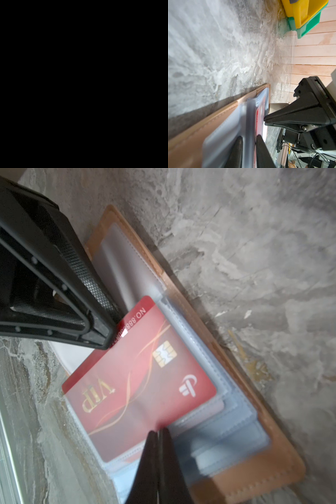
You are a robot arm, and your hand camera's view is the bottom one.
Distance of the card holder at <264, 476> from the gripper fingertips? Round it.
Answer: 0.05 m.
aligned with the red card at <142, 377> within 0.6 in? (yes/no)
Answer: No.
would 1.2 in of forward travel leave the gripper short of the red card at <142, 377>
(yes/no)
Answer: No.
